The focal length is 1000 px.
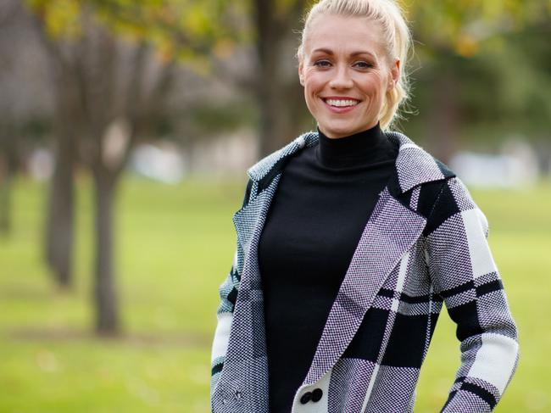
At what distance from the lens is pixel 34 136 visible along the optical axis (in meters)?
43.3

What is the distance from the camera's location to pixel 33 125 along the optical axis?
3991 centimetres

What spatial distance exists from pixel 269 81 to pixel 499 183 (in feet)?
155

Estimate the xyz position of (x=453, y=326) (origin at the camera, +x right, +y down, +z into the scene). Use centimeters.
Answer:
(195, 132, 1098)

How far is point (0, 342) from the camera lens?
9234 mm

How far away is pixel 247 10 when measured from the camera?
950cm

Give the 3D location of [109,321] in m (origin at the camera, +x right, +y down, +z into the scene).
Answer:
(-1.63, 1.13, 9.87)

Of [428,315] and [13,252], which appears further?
[13,252]

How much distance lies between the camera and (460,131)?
34781mm

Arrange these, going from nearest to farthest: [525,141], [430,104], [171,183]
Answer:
[430,104] < [171,183] < [525,141]

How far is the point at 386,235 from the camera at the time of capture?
244 centimetres

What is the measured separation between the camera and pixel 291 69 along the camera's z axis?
42.0ft

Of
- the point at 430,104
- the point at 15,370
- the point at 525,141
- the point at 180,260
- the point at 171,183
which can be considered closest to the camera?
the point at 15,370

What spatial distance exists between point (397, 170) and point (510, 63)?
27162mm

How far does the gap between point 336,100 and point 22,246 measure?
60.3 ft

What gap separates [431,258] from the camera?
2.44 m

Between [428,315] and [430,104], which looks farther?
[430,104]

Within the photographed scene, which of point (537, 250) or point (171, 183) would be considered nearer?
point (537, 250)

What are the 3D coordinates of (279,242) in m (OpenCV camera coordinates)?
(0.01, 0.10, 2.62)

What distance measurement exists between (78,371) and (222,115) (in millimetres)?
30137

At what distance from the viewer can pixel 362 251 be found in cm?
245

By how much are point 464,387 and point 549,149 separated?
7604cm

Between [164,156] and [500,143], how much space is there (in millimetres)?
33411
